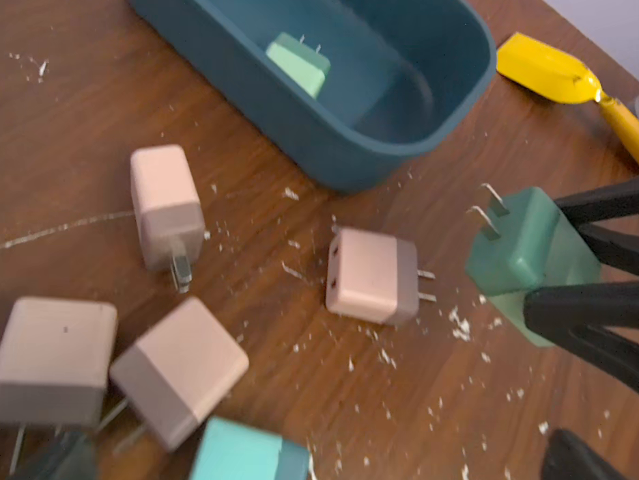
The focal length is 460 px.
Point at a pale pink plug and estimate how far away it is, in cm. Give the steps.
Pixel: (372, 290)
Endpoints: (328, 269), (418, 285)
Apparent size = √((418 − 328)² + (285 − 269)²) = 91 px
Physical size ≈ 4.9 cm
Depth = focal length × physical size / apparent size = 460 × 4.9 / 91 = 24.8 cm
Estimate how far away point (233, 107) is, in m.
0.297
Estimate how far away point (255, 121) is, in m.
0.287
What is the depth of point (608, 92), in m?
0.458
